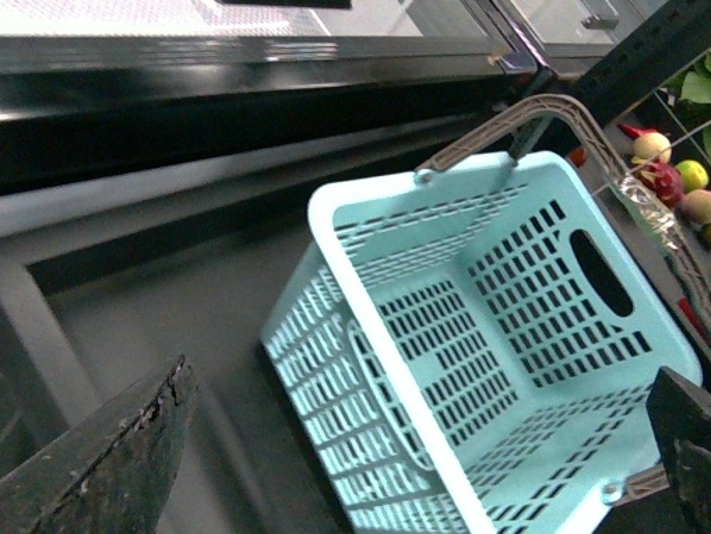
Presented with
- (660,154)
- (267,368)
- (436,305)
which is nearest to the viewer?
(267,368)

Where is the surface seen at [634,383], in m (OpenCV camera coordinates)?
(0.298, 0.124, 0.584)

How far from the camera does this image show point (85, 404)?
35.0 centimetres

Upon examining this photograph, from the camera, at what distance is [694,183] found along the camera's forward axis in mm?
1305

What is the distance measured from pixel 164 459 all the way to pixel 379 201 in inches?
13.27

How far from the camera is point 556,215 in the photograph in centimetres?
61.5

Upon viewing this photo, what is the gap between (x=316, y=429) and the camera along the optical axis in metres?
0.46

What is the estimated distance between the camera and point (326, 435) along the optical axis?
45.0 centimetres

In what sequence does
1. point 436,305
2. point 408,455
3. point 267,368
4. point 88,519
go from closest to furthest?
point 88,519
point 408,455
point 267,368
point 436,305

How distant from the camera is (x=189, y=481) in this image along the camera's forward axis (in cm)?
41.5

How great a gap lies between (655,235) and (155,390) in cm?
36.8

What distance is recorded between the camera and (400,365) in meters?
0.33

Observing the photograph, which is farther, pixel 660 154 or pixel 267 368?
pixel 660 154

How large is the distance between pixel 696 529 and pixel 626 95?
2.717 feet

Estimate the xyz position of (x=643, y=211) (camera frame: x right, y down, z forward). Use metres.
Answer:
(0.194, -0.037, 0.371)

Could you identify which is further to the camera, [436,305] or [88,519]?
[436,305]

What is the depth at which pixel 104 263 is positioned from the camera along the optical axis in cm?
43.9

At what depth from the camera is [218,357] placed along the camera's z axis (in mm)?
478

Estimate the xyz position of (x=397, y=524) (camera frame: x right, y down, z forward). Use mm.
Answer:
(31, 188, 404)

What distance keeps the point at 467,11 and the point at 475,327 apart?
46.2 centimetres

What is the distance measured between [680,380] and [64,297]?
44.1 cm

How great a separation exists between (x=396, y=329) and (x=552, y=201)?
0.22m

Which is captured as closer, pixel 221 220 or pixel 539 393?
pixel 221 220
